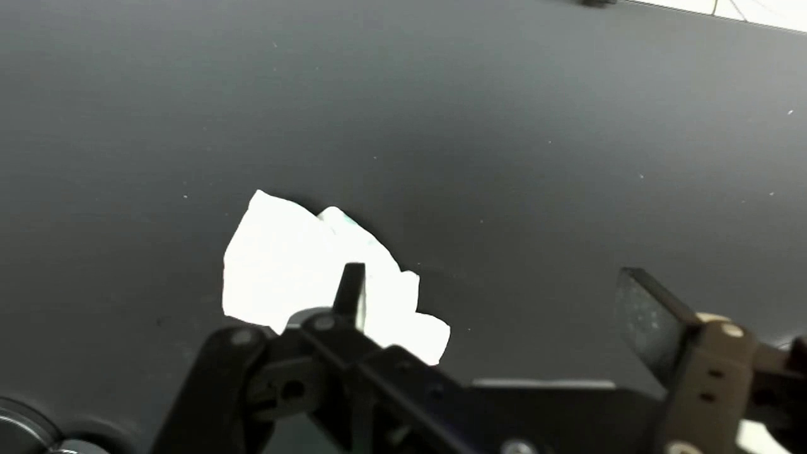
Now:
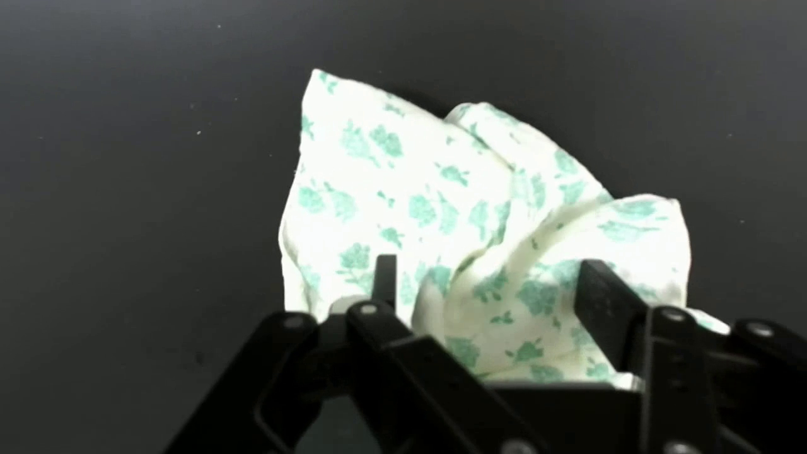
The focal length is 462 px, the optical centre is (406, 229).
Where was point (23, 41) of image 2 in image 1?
[81, 128]
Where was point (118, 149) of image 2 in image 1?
[130, 195]
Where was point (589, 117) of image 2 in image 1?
[391, 219]
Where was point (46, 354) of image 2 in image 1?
[40, 313]
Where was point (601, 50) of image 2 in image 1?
[397, 192]
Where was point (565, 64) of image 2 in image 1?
[381, 194]
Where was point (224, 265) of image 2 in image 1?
[186, 267]
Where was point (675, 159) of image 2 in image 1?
[429, 243]
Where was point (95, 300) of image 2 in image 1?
[90, 280]
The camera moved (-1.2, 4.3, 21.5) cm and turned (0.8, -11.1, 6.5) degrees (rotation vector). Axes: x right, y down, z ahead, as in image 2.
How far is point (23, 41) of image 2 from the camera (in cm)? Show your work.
Same point in image 1: (81, 128)
Lens distortion: small
With the camera's turn undone = (81, 128) rotated by (-0.8, 11.1, -6.5) degrees = (193, 174)
Parallax in x = 193 - 23 = 170 px
Pixels from centre = 193 - 406 = -213 px
Depth = (focal length · move right - pixels from centre · move ahead) / parallax = (462 · (-1.2) - (-213) · 21.5) / 170 = (-554.4 - (-4579.5)) / 170 = 4025.1 / 170 = 23.7 cm
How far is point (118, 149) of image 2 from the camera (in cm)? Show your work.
Same point in image 1: (130, 195)
Lens distortion: small
With the camera's turn undone = (130, 195) rotated by (-0.8, 11.1, -6.5) degrees = (239, 228)
Parallax in x = 239 - 118 = 121 px
Pixels from centre = 239 - 406 = -167 px
Depth = (focal length · move right - pixels from centre · move ahead) / parallax = (462 · (-1.2) - (-167) · 21.5) / 121 = (-554.4 - (-3590.5)) / 121 = 3036.1 / 121 = 25.1 cm
